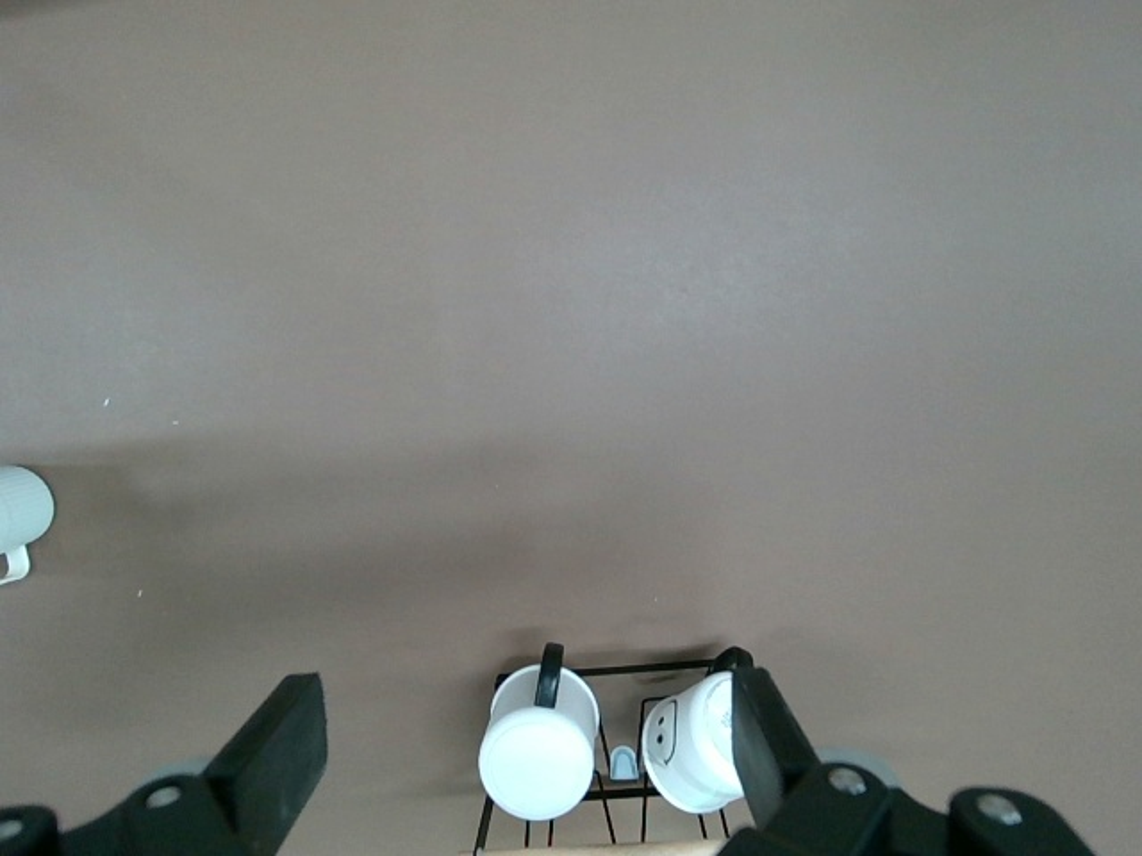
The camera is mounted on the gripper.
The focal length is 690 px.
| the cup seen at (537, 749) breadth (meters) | 0.083 |
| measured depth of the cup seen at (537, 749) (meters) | 0.523 |
